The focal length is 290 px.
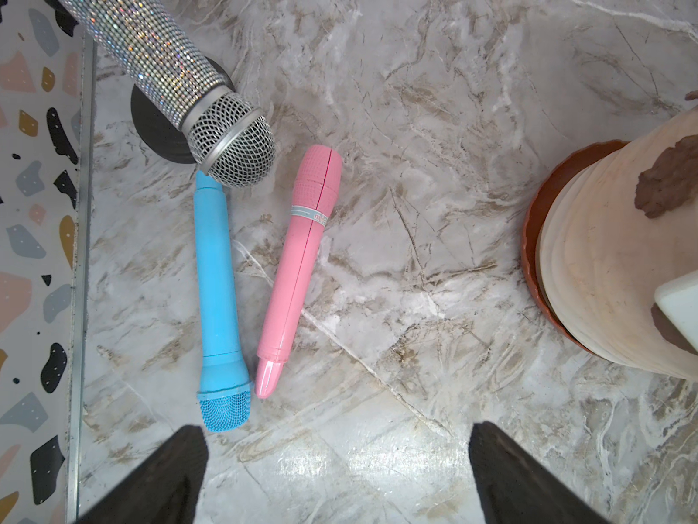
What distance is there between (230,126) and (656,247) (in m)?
0.263

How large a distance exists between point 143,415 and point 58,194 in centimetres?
25.7

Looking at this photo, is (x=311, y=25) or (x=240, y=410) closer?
(x=240, y=410)

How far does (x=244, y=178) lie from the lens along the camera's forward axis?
17.9 cm

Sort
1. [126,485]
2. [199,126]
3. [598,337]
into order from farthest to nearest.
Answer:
1. [598,337]
2. [199,126]
3. [126,485]

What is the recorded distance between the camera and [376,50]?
1.140 ft

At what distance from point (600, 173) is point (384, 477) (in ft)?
1.064

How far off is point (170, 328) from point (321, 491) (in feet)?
0.718

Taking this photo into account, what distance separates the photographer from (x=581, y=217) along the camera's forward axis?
24.9 centimetres

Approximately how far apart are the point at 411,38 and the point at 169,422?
0.473m

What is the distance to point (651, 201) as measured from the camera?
0.192 meters

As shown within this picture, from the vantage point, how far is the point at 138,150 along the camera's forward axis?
12.50 inches

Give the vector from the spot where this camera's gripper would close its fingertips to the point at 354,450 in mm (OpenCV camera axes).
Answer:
(8, 126, 199)

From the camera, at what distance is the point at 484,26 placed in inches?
14.12

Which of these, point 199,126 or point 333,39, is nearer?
point 199,126

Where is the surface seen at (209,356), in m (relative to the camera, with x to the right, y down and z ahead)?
(-0.128, 0.081, 0.259)

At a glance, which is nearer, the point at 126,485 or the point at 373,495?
the point at 126,485

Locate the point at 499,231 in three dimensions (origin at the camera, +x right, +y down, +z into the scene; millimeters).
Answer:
(164, -31, 329)

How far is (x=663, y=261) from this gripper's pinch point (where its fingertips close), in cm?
21.8

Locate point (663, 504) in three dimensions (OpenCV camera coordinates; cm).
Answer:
(32.4, 23.3, 30.4)

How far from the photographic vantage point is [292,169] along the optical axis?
0.325m

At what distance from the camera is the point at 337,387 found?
0.299 metres

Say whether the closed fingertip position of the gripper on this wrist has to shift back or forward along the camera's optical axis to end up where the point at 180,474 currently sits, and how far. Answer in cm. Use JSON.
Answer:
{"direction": "back", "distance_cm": 1.7}

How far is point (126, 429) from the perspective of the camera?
0.283m

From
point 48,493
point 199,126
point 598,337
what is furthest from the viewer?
point 48,493

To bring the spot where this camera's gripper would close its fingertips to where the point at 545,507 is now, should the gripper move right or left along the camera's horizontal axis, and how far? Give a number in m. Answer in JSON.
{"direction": "right", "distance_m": 0.045}

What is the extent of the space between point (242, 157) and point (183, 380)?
236 mm
